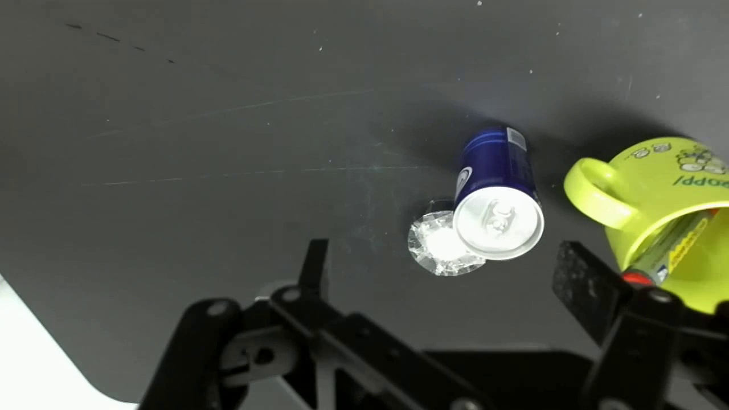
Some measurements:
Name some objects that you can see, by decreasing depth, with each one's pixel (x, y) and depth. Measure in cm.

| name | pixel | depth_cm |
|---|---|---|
| yellow-green mug | [652, 183] | 26.7 |
| blue soda can | [498, 214] | 25.2 |

